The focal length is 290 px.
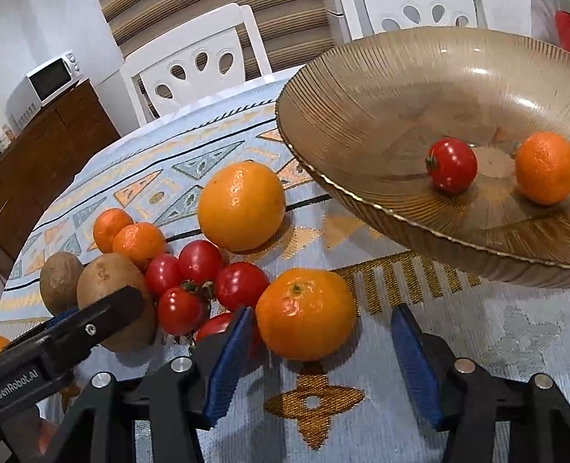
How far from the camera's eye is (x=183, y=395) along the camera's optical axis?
0.215 ft

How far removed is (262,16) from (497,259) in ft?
5.87

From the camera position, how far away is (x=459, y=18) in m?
0.43

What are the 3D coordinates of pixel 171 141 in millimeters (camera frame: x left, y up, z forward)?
(152, 117, 346)

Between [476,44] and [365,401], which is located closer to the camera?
[365,401]

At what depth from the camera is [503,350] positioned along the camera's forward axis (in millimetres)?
93

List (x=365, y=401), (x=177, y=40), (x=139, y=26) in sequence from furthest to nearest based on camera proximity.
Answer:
(x=139, y=26)
(x=177, y=40)
(x=365, y=401)

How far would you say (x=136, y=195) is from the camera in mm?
294

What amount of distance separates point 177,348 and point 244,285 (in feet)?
0.21

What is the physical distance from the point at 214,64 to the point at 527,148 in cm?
67.3

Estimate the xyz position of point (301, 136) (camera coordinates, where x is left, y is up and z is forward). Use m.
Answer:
(-0.009, 0.054, 0.158)

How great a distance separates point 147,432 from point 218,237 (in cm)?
12.6

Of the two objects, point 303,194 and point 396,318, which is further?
point 303,194

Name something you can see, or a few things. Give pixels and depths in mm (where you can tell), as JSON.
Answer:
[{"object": "mandarin", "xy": [546, 167], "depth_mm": 106}, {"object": "tomato", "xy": [452, 165], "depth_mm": 141}, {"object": "amber glass bowl", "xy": [412, 80]}]

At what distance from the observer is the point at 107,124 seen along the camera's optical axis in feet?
5.05

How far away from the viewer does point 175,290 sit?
0.498 feet

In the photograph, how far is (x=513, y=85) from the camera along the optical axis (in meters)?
0.17

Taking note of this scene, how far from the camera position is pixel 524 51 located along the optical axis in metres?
0.15
